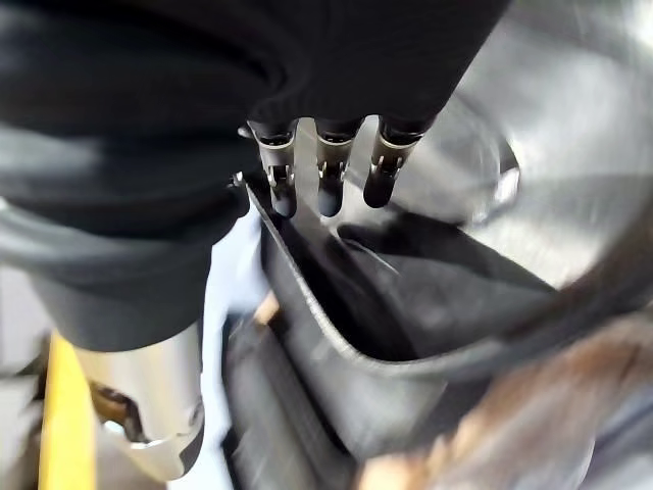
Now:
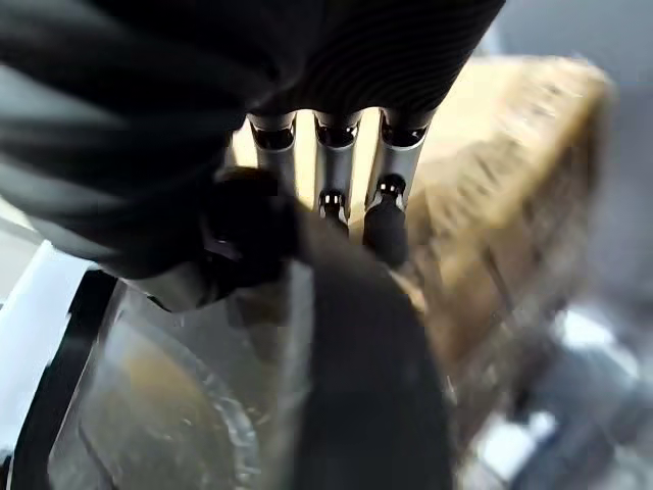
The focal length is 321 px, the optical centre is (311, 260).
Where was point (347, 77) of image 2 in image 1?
on the gripper
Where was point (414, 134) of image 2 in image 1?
on the gripper
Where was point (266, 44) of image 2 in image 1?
on the gripper
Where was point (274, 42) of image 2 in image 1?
on the gripper
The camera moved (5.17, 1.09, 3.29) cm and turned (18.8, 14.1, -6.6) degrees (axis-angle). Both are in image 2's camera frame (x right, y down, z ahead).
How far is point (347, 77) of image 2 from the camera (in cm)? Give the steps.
Same point in image 1: it moves with the camera, so can't triangulate
Estimated depth ~ 6.6 cm
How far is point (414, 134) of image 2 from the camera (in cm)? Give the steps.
Same point in image 1: it moves with the camera, so can't triangulate
Estimated depth ~ 9.9 cm
